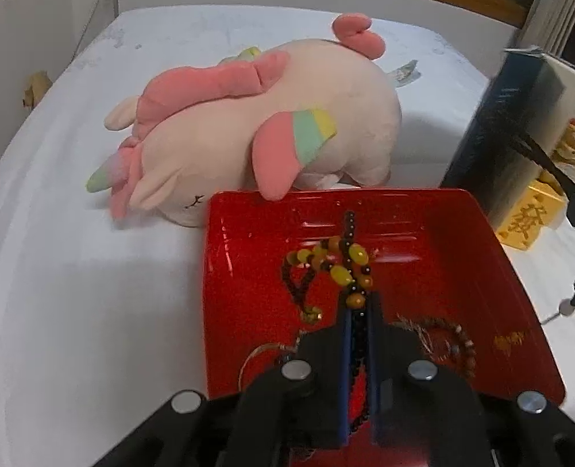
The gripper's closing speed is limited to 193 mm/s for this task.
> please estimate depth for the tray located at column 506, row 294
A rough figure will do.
10 inches.
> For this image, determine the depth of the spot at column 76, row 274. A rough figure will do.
12 inches.
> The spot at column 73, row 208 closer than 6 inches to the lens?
No.
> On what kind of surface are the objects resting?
A white tabletop
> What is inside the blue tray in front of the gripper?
The tray is red rather than blue, and it holds beaded jewellery.
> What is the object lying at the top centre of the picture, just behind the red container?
A pink plush toy
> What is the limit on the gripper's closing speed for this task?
193 mm/s
